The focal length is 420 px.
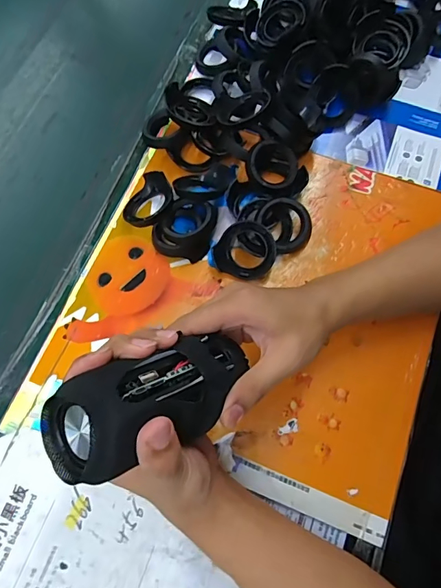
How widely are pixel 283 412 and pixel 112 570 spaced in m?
0.205

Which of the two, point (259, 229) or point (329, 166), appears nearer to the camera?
point (259, 229)

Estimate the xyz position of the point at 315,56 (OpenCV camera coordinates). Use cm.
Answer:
(11.4, -28.4, 48.7)

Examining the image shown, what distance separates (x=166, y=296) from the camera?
452 mm

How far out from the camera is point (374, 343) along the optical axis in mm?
430

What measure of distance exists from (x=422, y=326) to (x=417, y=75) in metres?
0.339

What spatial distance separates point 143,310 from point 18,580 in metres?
0.262

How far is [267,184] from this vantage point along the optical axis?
1.491 ft

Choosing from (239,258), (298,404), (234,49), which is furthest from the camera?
(234,49)

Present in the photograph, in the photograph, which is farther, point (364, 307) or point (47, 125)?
point (47, 125)

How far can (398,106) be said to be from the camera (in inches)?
20.17

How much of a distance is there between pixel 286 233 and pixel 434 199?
0.185m

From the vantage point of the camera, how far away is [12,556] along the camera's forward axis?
38.3cm

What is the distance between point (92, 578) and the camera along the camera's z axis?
375mm

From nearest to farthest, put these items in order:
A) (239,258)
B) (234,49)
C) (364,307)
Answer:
(364,307) < (239,258) < (234,49)

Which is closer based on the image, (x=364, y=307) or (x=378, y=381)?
(x=364, y=307)

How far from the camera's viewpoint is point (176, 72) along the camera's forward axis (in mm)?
544

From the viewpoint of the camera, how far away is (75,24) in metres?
0.899

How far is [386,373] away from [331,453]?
0.098 meters

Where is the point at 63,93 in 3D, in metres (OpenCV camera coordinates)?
(-0.210, -0.269, 0.555)

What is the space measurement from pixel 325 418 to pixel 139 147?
379 mm

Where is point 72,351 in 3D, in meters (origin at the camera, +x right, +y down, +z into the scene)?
(-0.153, 0.059, 0.436)

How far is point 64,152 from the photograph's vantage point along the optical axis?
1.706ft
